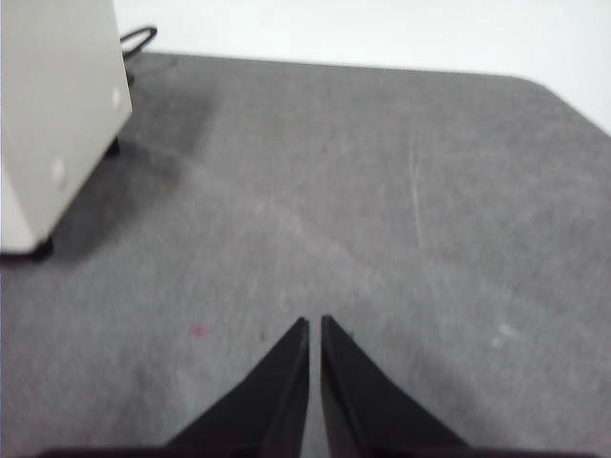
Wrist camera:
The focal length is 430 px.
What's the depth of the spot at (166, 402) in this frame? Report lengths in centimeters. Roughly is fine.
22 cm
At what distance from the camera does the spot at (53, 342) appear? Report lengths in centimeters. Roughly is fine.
24 cm
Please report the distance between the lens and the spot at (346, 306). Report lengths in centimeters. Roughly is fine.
28 cm
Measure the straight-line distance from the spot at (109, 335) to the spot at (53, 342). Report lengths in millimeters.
28 mm
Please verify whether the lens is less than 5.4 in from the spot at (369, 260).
no
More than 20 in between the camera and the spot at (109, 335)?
no
